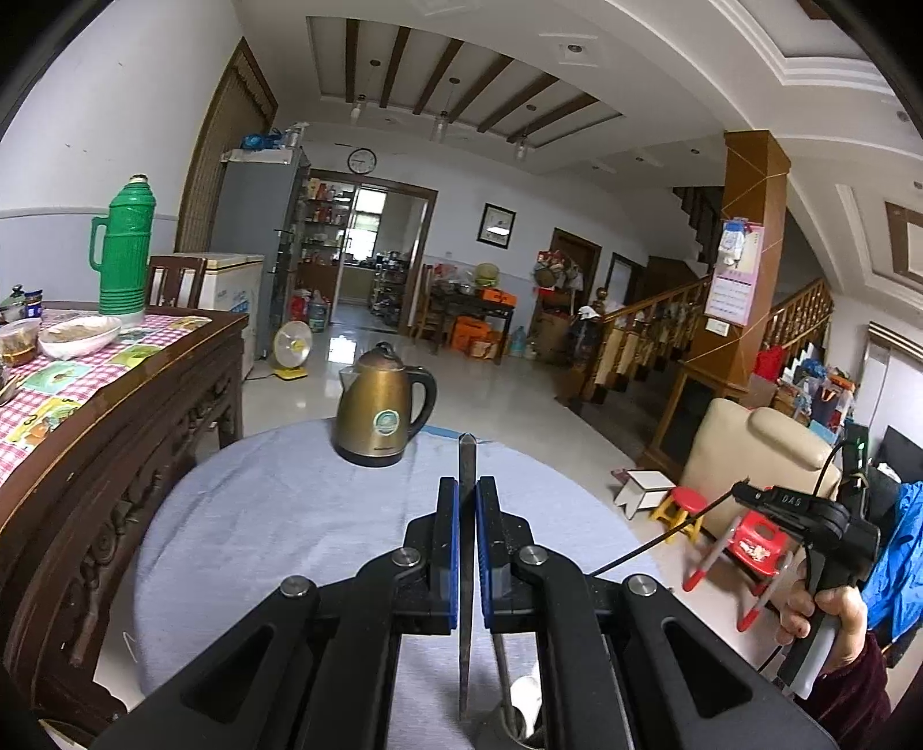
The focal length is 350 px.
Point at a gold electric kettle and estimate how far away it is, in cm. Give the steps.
Location: (373, 428)
Endpoints: (341, 456), (404, 365)
Span in the image = √((404 - 341)² + (456 - 365)²) = 111 px
True span ≈ 22.6 cm
Depth = focal length × true span / span in the image = 350 × 22.6 / 111 = 71.3 cm
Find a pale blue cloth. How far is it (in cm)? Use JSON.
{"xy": [277, 506], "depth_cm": 50.1}
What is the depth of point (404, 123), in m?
3.364
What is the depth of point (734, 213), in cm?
164.6
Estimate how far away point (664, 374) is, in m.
3.326
